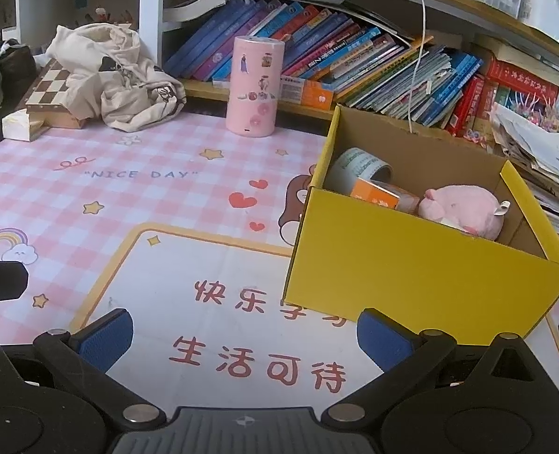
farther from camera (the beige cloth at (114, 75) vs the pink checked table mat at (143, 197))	The beige cloth
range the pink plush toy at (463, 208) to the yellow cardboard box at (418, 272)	6 inches
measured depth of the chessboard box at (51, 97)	20 inches
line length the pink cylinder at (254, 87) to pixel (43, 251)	15 inches
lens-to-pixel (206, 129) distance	23 inches
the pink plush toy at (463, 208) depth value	14 inches
